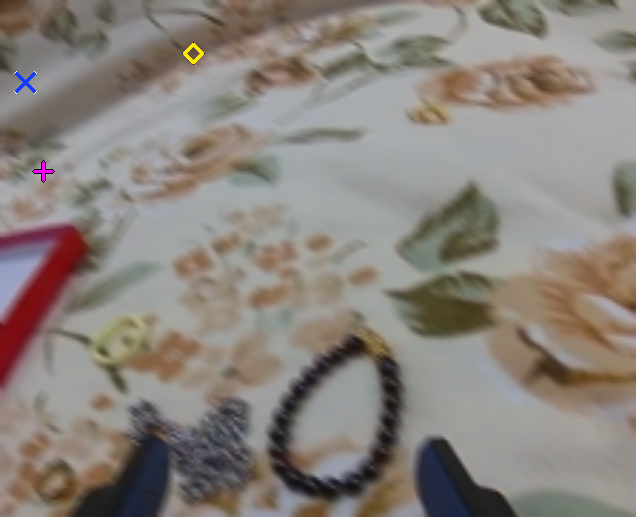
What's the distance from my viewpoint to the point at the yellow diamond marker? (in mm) 571 millimetres
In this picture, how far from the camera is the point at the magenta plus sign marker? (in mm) 554 millimetres
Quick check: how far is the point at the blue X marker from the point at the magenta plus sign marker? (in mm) 149 millimetres
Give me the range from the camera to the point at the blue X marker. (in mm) 548 millimetres
